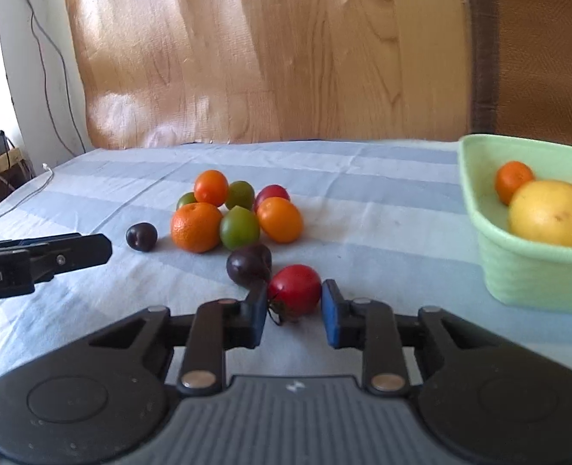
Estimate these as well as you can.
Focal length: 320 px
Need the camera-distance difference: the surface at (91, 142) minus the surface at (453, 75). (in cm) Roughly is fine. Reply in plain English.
Around 32cm, I think.
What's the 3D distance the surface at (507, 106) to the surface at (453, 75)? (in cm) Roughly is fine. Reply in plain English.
Roughly 8cm in a straight line.
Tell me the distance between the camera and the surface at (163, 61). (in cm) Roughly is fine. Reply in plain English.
48cm, roughly.
